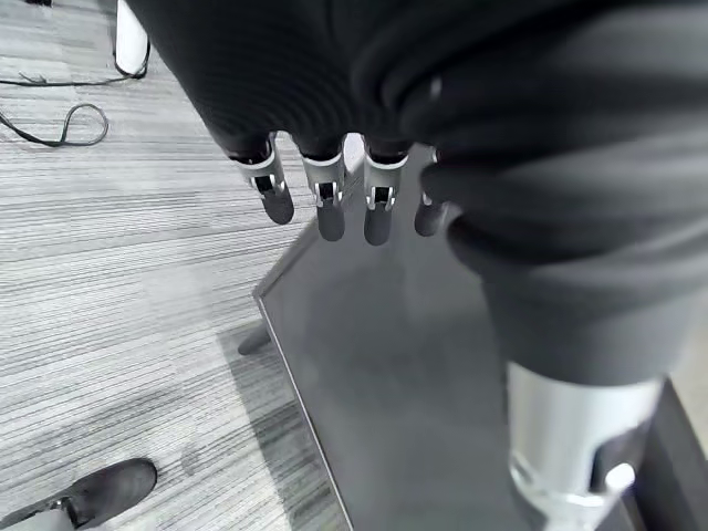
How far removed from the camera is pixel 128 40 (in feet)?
2.16

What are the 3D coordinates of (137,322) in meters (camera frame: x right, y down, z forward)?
(-0.363, 0.060, 0.565)

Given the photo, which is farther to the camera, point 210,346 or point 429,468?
point 210,346

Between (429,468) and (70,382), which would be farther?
(70,382)

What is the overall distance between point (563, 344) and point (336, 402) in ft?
1.10

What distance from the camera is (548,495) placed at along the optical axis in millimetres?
92

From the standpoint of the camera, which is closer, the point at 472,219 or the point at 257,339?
the point at 472,219

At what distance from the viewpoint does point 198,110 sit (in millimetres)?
79

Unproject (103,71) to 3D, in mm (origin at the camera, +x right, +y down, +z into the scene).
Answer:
(-513, -428, 687)

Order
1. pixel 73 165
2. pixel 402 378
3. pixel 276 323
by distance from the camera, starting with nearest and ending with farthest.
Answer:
pixel 402 378 < pixel 276 323 < pixel 73 165

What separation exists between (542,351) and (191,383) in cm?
61.6

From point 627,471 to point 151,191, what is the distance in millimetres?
760

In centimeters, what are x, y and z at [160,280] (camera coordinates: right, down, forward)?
(-34.8, -0.9, 60.5)

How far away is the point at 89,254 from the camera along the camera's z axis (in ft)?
1.85

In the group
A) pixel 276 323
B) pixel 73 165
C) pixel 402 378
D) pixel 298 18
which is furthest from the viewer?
pixel 73 165

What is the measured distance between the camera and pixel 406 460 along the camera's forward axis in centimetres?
31.0

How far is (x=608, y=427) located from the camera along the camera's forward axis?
2.90 inches

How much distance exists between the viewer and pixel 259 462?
0.59m

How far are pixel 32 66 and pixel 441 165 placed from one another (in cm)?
90.4

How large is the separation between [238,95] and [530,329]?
74 millimetres

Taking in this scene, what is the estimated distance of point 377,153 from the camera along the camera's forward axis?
12.0cm

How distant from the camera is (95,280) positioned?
1.827 feet

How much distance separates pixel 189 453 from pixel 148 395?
11.0 centimetres
